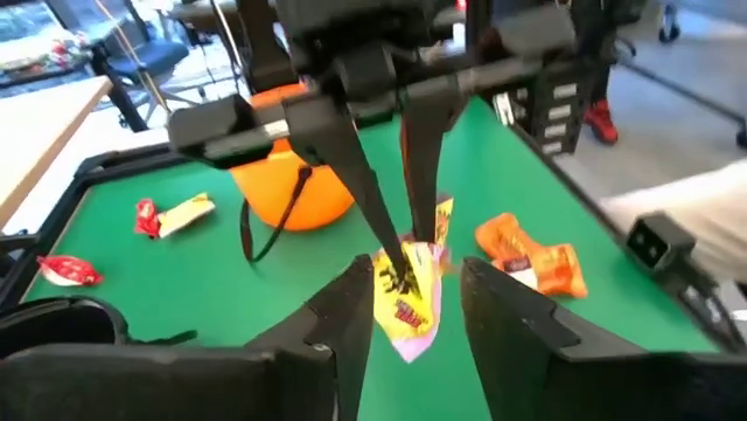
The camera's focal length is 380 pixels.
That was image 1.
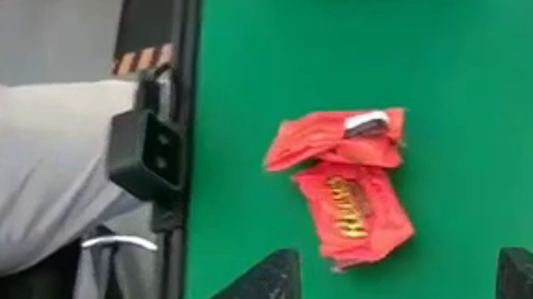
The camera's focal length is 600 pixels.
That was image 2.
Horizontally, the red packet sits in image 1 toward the left.
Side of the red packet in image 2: right.
